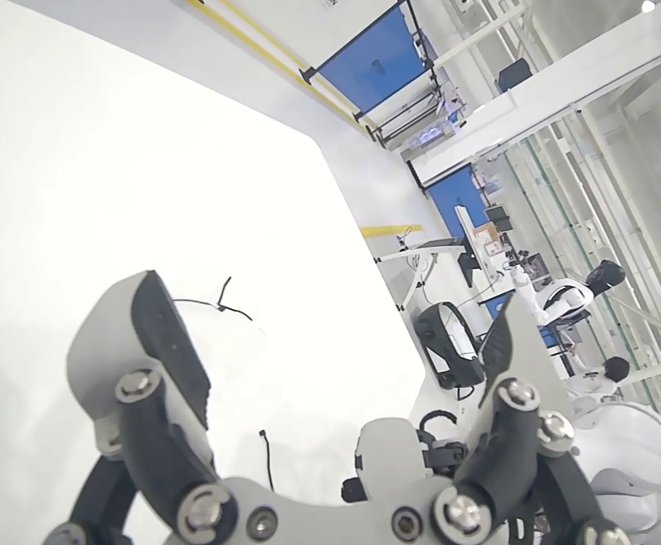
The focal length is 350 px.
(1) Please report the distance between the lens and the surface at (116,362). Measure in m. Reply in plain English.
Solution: The surface at (116,362) appears at a camera distance of 0.073 metres.
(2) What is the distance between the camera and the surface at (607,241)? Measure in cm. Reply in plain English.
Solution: The camera sees the surface at (607,241) at a depth of 498.0 centimetres.
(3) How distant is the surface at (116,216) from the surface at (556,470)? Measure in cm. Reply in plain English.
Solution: The distance from the surface at (556,470) to the surface at (116,216) is 32.8 centimetres.
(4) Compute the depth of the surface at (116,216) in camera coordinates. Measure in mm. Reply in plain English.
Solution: The camera sees the surface at (116,216) at a depth of 289 millimetres.
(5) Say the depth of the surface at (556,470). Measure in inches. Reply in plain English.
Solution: In this image, the depth of the surface at (556,470) is roughly 2.8 inches.
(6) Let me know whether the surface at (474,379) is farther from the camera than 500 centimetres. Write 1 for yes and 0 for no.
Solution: 0
